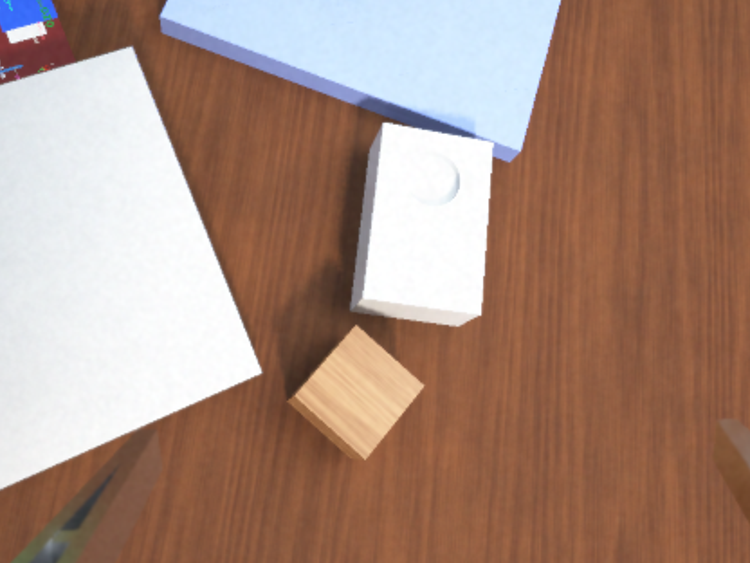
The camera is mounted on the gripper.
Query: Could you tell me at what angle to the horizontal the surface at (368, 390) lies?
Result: 0°
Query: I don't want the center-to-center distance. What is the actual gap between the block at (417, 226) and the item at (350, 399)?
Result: 0.01 m
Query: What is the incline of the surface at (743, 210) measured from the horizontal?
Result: 0°
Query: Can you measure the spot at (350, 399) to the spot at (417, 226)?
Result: 0.07 m
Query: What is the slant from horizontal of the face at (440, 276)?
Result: 0°
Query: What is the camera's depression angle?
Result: 75°
